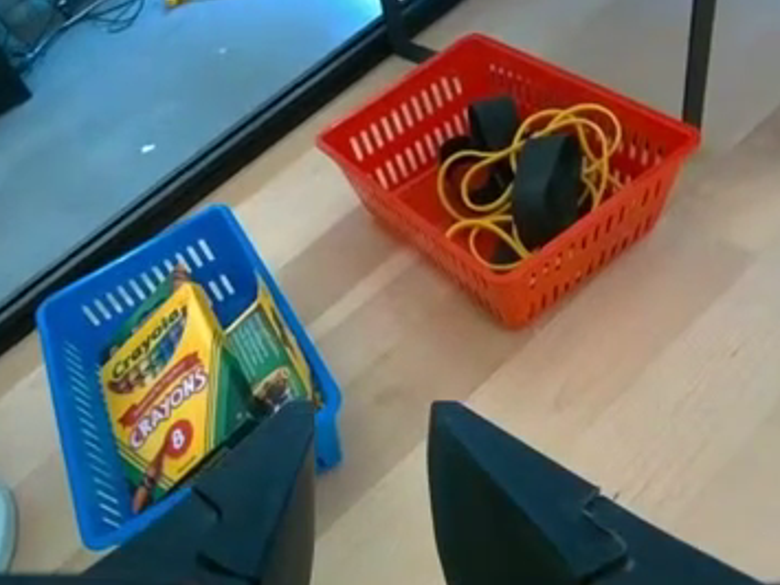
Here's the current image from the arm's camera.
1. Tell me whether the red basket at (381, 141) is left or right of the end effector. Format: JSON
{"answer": "right"}
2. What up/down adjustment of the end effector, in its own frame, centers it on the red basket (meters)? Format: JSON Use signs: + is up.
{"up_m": 0.008}
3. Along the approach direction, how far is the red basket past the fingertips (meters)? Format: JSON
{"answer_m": 0.312}
